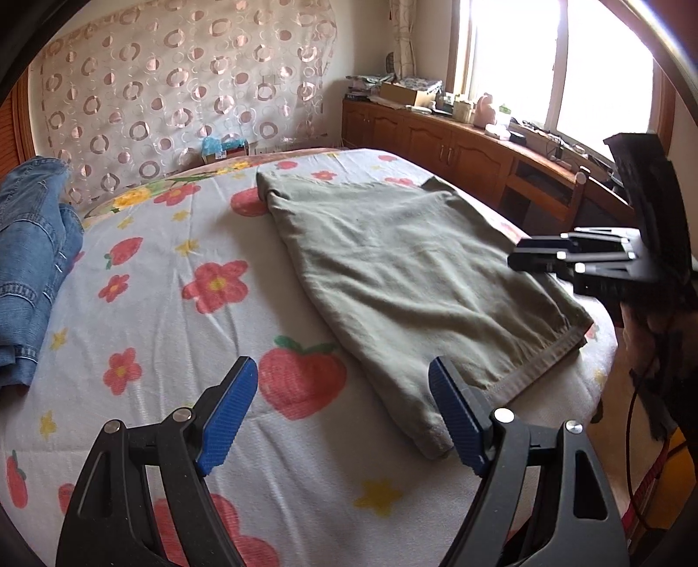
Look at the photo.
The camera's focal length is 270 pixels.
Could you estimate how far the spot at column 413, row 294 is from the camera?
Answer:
18.0 centimetres
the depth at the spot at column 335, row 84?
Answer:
163.5 centimetres
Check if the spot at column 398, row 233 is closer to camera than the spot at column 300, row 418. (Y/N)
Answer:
N
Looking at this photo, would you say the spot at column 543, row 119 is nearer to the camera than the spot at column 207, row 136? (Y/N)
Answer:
Y
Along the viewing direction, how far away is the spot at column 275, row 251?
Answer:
21.1 centimetres
